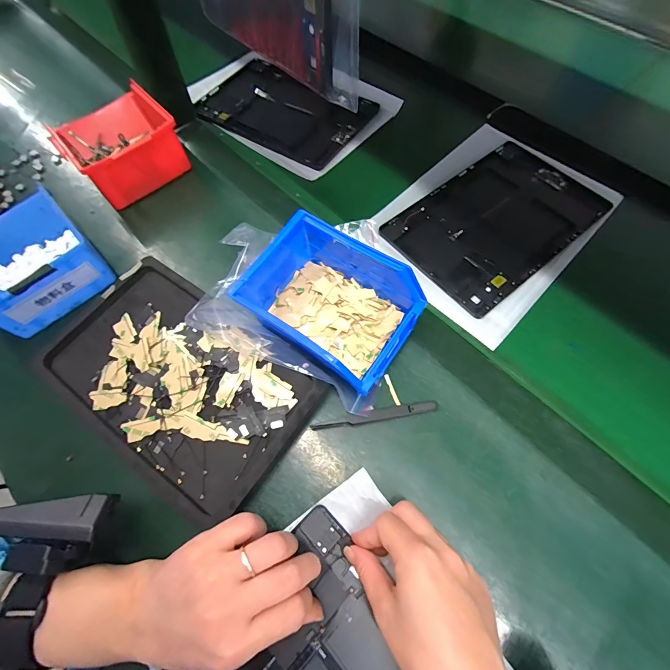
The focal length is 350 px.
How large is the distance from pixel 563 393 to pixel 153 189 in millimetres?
567

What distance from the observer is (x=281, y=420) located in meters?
0.307

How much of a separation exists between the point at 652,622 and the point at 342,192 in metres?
0.529

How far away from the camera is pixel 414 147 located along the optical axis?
69.1 centimetres

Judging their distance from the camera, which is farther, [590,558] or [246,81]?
[246,81]

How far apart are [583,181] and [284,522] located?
0.524 m

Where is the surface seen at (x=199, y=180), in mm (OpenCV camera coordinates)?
(-184, -209, 472)

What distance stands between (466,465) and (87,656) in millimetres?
291

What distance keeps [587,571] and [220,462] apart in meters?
0.302

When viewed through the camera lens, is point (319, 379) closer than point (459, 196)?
Yes

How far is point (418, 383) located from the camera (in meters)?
0.327

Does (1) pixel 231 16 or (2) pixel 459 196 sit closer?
(1) pixel 231 16

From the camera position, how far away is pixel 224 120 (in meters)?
0.554

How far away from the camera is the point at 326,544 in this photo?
27.2 cm

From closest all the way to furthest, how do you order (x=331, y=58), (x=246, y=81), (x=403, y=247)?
(x=331, y=58) < (x=403, y=247) < (x=246, y=81)

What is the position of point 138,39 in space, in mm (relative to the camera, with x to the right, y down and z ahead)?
(-235, -352, 419)

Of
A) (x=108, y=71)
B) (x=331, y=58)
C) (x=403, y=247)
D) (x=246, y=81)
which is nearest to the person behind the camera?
(x=331, y=58)

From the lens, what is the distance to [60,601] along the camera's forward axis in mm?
215

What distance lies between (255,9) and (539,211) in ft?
1.199

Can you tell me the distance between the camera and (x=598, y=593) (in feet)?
0.848

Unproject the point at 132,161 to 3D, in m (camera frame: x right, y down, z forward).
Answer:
(-0.246, -0.211, 0.424)

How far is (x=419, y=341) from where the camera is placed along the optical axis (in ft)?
1.129

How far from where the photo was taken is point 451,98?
0.639 metres
